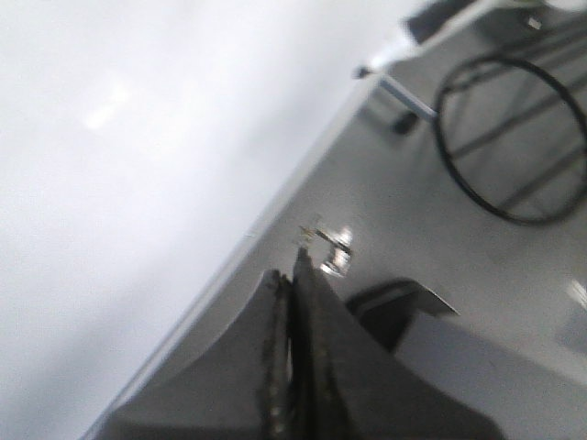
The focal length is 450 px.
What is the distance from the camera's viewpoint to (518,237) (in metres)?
1.205

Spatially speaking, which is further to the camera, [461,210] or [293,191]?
[461,210]

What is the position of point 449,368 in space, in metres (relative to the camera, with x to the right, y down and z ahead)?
(0.251, 0.273, 0.730)

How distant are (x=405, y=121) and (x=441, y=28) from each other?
1.053 meters

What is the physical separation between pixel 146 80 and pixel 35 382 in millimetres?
195

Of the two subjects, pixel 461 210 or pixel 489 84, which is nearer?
pixel 461 210

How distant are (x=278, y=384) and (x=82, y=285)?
234 mm

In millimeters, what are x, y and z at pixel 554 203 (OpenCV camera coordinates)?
(716, 9, 1250)

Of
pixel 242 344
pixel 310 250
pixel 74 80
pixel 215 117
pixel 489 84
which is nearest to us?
pixel 242 344

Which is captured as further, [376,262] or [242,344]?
[376,262]

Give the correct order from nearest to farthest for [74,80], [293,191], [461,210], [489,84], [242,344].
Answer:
[242,344], [74,80], [293,191], [461,210], [489,84]

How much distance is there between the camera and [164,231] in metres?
0.302

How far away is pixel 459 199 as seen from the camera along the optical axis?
1.201 meters

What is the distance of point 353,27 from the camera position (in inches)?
14.22

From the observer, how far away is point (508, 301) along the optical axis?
1155 mm

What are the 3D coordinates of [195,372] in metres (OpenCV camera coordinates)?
(-0.016, 0.028, 0.073)

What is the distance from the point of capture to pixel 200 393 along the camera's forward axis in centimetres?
6.4

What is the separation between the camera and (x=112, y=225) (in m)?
0.265

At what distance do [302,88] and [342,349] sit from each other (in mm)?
286

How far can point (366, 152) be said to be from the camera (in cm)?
118.2

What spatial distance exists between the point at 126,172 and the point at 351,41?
214mm

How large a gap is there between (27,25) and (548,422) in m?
0.647

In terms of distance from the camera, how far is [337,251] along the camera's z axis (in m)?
1.104
